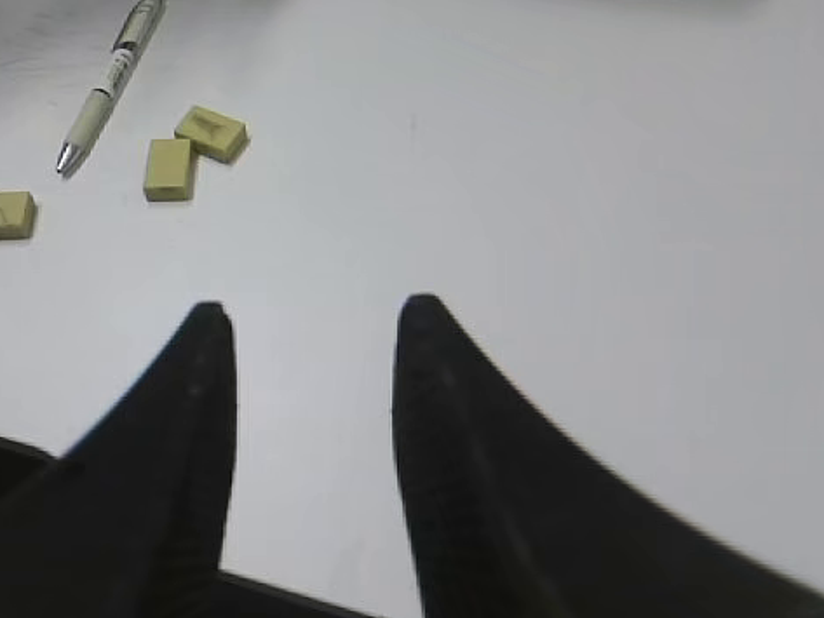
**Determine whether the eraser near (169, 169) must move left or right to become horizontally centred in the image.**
Right

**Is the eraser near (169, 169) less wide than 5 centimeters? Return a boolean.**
True

